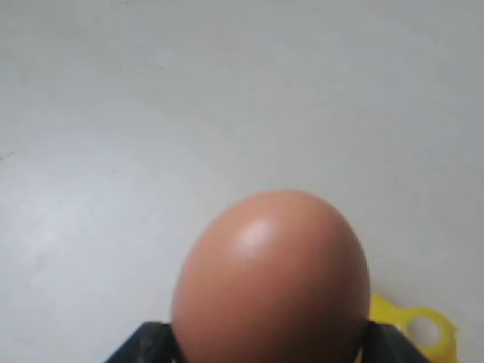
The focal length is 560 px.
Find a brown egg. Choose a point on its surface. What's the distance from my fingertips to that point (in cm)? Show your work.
Where the fingertips would meet: at (270, 361), depth: about 12.0 cm
Brown egg: at (272, 296), depth: about 10.2 cm
Forward = object depth - fingertip depth = 10.2 - 12.0 = -1.8 cm
Right of the fingertips: about 0.0 cm
Down from the fingertips: about -1.7 cm
Total distance = sqrt(forward^2 + right^2 + down^2) = sqrt((-1.8)^2 + 0.0^2 + (-1.7)^2) = 2.5 cm
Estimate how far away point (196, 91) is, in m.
0.272
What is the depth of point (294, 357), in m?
0.102
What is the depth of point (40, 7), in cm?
31.5
